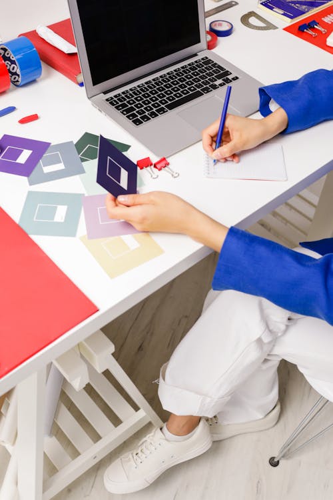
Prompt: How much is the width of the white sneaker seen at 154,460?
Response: about 0.08 m

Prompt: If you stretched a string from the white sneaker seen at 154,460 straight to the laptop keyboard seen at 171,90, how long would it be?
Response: about 0.77 m

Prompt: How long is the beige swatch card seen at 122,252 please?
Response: about 0.12 m

